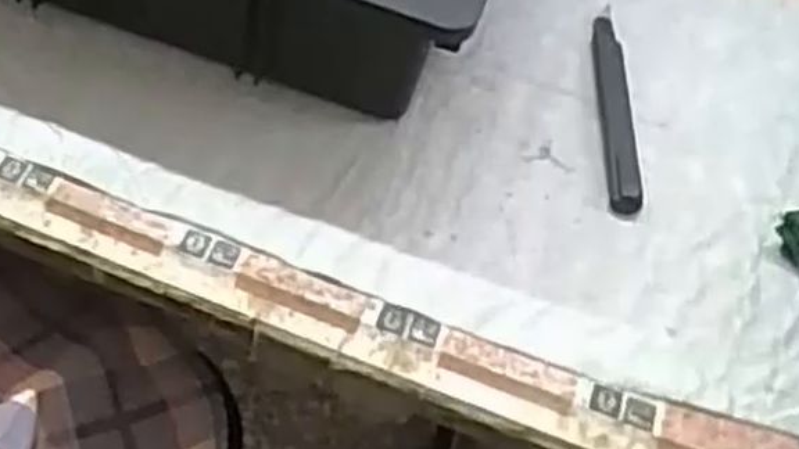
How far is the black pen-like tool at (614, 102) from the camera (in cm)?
57.0
